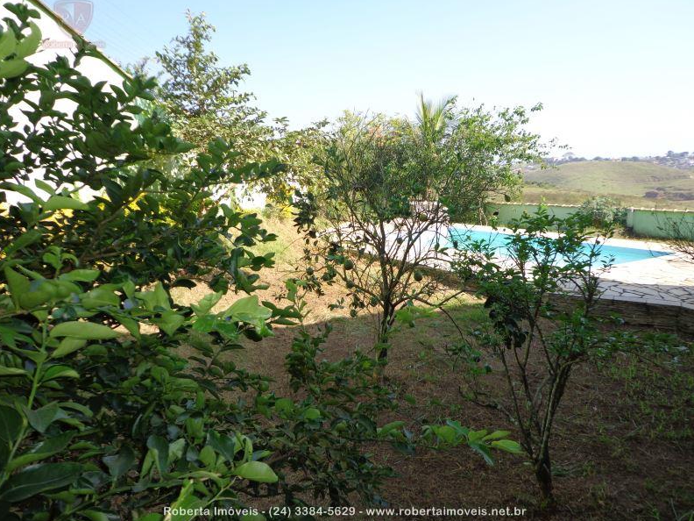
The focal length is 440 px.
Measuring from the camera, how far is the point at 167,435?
2.70ft

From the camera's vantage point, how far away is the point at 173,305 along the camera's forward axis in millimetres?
954

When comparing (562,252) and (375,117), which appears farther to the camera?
(375,117)

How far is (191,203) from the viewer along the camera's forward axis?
1157 mm

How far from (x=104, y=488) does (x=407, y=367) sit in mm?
3679

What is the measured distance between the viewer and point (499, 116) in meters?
9.84

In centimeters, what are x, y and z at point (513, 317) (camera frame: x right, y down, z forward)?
(84, 29, 224)

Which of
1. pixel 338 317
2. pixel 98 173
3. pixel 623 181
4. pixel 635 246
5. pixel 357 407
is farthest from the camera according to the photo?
pixel 623 181

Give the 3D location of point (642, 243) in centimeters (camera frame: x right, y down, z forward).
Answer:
(1058, -61, 1586)

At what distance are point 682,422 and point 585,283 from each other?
2.08m

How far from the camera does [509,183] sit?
685 centimetres

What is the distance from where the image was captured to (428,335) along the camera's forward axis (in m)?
5.41

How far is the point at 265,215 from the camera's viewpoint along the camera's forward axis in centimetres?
1087

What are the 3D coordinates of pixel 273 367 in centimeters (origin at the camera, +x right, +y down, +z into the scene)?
(-77, 111, 463)

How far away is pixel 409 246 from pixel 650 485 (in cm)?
233

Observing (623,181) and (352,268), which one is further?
(623,181)

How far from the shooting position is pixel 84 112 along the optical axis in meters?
1.01

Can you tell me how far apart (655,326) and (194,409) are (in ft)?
20.9

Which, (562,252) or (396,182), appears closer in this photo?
(562,252)

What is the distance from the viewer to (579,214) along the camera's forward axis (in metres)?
2.41

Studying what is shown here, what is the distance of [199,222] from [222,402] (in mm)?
450

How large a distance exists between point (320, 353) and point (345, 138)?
234 cm

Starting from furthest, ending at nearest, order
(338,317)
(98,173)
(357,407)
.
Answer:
(338,317) > (357,407) > (98,173)
